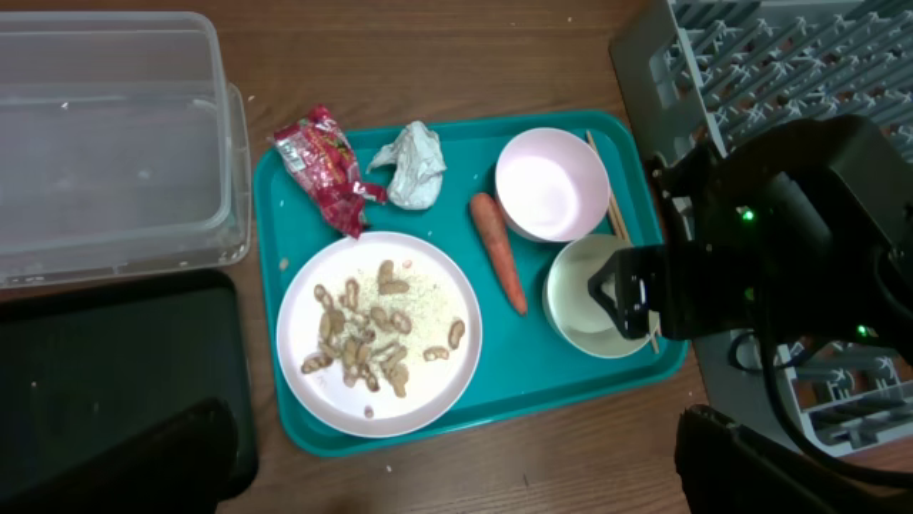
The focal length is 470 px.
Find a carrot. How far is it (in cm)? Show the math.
Position in the image: (482, 207)
Endpoints: (478, 193), (524, 315)
Size in pixels = √((524 - 478)² + (315 - 193)²) = 130 px
Real size ≈ 12.9 cm
Distance from the camera = focal length × real size / size in pixels = 470 × 12.9 / 130 = 46.6 cm
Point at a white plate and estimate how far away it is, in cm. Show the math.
Position in the image: (334, 401)
Endpoints: (277, 334), (481, 334)
Size in pixels = 481 - 277 = 204 px
Real size ≈ 18.7 cm
Distance from the camera = focal length × real size / size in pixels = 470 × 18.7 / 204 = 43.1 cm
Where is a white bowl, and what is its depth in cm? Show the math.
Position in the image: (549, 173)
Endpoints: (495, 184), (608, 184)
Size in pixels = 608 - 495 = 113 px
Real size ≈ 11.7 cm
Distance from the camera = focal length × real size / size in pixels = 470 × 11.7 / 113 = 48.7 cm
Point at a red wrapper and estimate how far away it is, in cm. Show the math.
Position in the image: (311, 144)
Endpoints: (295, 123), (366, 222)
Size in pixels = √((366 - 295)² + (222 - 123)²) = 122 px
Real size ≈ 11.4 cm
Distance from the camera = focal length × real size / size in pixels = 470 × 11.4 / 122 = 43.9 cm
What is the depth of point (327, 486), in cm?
41.0
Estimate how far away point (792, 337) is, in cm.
26.4
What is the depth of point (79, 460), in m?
0.378
